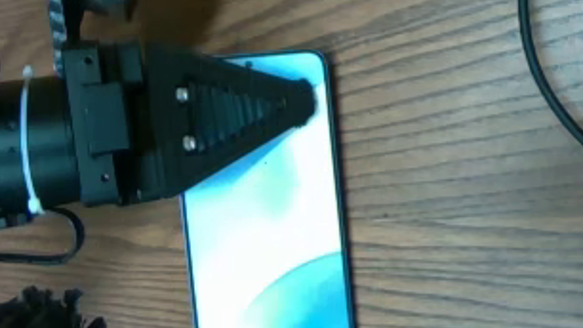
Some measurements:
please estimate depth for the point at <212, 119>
11.3 inches
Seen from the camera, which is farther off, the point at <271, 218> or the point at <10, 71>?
the point at <10, 71>
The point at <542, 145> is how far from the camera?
10.6 inches
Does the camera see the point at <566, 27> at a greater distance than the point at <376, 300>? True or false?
false
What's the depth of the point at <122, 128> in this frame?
10.1 inches
